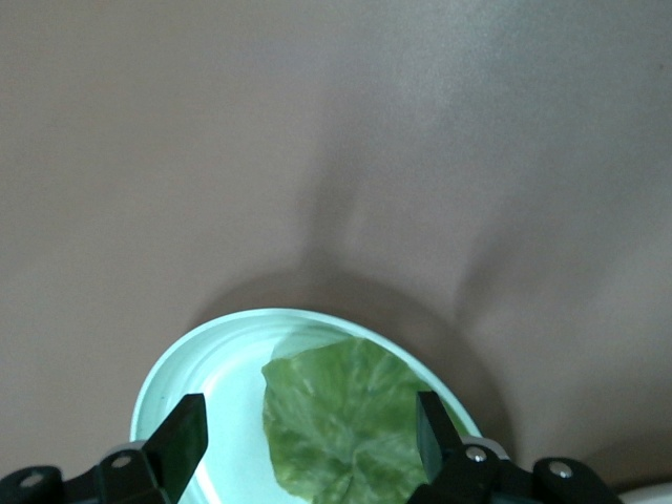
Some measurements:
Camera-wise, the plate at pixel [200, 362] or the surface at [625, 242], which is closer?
the surface at [625, 242]
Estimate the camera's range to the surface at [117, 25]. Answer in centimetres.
21.2cm
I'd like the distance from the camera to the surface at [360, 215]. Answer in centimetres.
19.5cm
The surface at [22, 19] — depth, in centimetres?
22.8cm
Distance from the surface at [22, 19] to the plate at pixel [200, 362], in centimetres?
21.7cm
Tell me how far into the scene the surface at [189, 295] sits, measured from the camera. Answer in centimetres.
22.7cm
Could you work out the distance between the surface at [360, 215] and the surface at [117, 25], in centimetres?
16.4cm
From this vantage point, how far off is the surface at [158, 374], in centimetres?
20.9cm
